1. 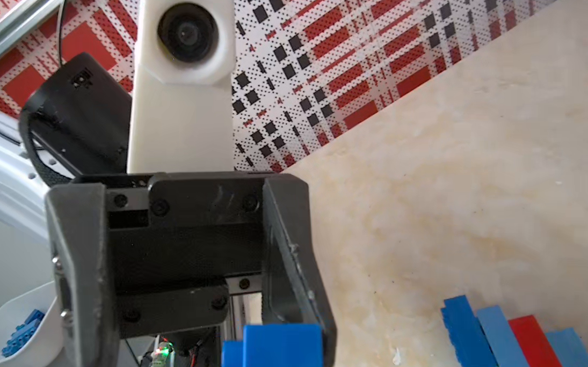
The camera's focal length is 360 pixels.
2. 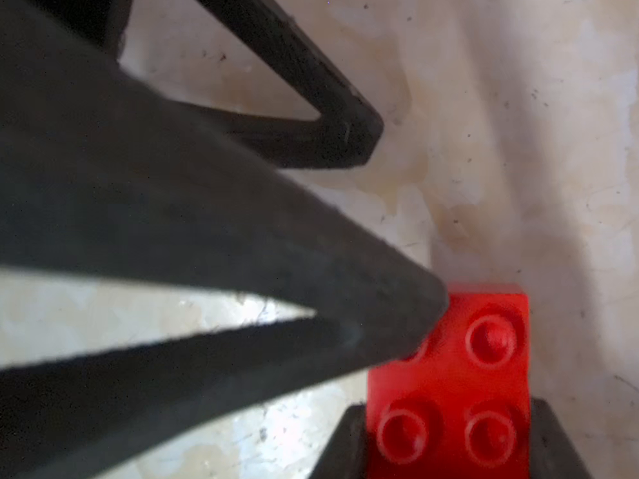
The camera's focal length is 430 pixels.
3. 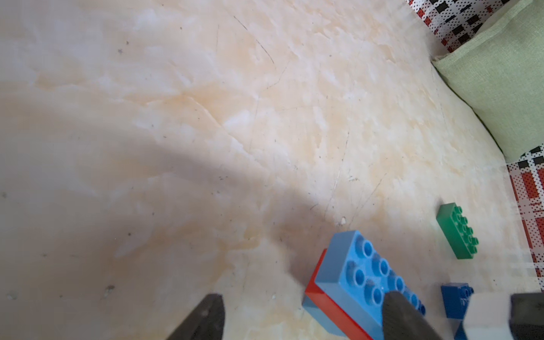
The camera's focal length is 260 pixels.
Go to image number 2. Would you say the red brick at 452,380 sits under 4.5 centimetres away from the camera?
Nope.

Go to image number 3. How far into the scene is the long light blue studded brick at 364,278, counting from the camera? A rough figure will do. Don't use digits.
Fourteen centimetres.

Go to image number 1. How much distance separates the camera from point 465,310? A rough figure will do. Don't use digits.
Thirty-two centimetres.

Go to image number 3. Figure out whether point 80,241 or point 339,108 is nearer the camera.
Point 80,241.

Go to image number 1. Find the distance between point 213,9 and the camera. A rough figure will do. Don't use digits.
Fourteen centimetres.

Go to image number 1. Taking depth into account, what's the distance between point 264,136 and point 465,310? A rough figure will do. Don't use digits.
Forty-nine centimetres.

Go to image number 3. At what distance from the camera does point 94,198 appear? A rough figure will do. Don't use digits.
Fourteen centimetres.

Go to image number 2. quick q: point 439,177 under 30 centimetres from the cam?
Yep.

